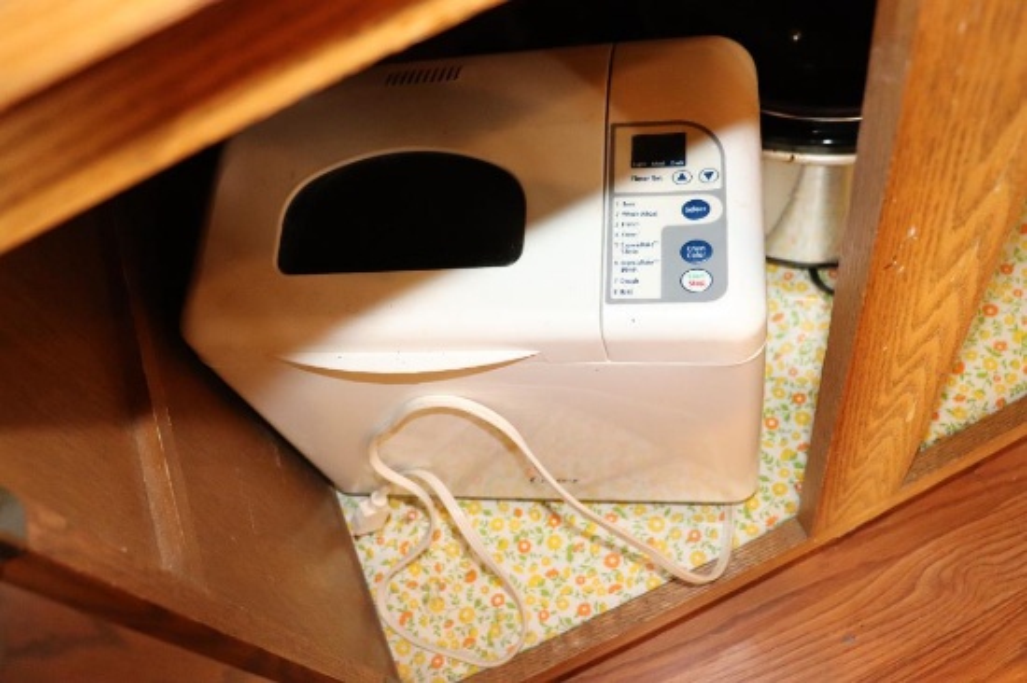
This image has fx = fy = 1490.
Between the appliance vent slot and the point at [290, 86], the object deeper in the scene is the appliance vent slot.
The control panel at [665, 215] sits 91.9 centimeters from the camera.
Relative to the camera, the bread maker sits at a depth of 93.0 centimeters.
